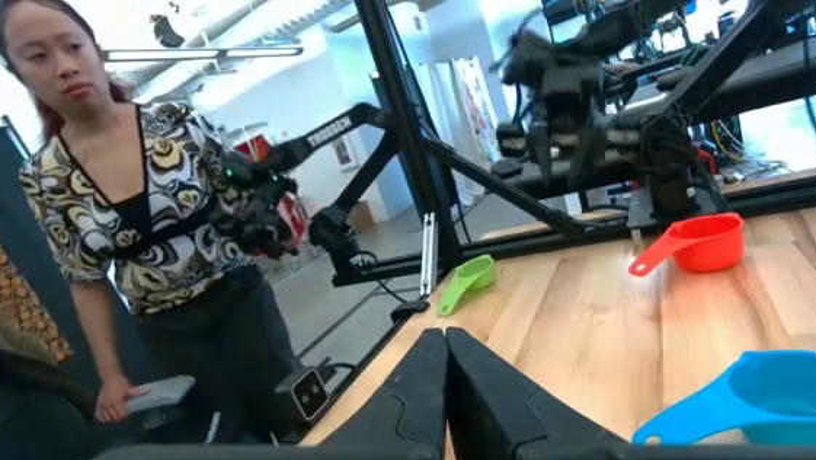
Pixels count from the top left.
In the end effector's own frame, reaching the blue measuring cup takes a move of 24.7cm right, 13.4cm down and 16.1cm forward.
